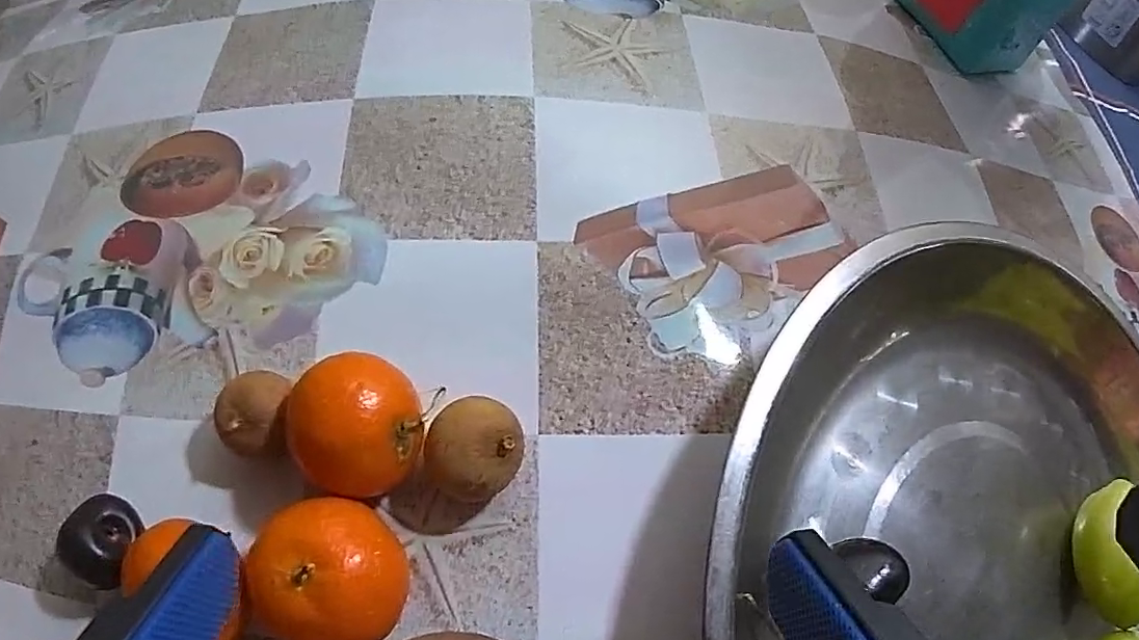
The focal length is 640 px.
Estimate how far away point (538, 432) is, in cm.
17.8
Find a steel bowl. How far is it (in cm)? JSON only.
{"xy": [950, 388], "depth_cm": 18.1}
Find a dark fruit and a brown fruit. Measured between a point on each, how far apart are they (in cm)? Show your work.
Dark fruit: pixel (101, 528), depth ≈ 14.3 cm
Brown fruit: pixel (476, 444), depth ≈ 15.4 cm
Offset across the image ≈ 10.4 cm
Depth offset = 15.4 - 14.3 = 1.1 cm
Total distance = sqrt(offset across the image^2 + depth offset^2) = sqrt(10.4^2 + 1.1^2) = 10.5 cm
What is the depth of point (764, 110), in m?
0.224
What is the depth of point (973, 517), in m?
0.164
